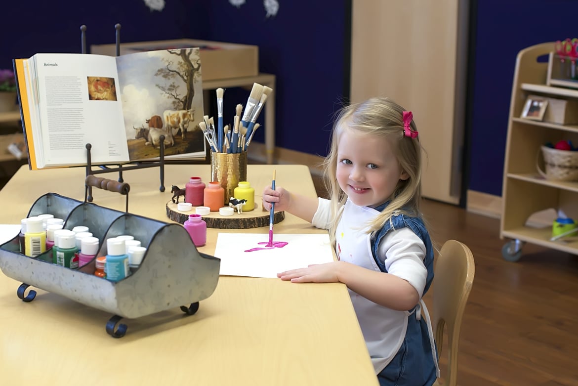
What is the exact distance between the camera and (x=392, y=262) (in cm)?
129

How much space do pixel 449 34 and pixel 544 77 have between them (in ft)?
2.67

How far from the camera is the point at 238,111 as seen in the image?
1.58 metres

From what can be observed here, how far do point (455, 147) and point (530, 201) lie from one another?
2.49ft

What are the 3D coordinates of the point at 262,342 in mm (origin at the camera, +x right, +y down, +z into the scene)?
(-37, 210, 1002)

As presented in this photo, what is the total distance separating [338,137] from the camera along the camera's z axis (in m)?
1.42

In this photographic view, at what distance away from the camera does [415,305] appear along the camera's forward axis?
4.22ft

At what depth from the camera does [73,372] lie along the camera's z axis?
35.7 inches

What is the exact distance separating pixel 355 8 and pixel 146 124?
9.82 feet

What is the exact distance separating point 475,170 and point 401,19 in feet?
3.27

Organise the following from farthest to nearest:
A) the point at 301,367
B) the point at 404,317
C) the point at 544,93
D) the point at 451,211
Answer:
the point at 451,211
the point at 544,93
the point at 404,317
the point at 301,367

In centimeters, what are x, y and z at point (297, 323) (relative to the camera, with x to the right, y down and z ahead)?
(1, 19, 107)

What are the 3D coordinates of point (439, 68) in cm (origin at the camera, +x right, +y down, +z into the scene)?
(85, -70, 403)

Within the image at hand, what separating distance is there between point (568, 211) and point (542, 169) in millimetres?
248

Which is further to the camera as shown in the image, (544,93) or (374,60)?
(374,60)

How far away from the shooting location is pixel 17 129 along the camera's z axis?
4.60 meters

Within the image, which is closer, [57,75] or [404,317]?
[404,317]

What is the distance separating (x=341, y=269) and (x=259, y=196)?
1.64 feet

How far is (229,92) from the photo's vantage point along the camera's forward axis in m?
5.52

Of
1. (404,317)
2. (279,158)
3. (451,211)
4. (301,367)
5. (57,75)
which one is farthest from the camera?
(279,158)

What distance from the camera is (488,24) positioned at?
377cm

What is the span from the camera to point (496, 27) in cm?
373

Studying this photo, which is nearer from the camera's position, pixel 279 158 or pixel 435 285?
pixel 435 285
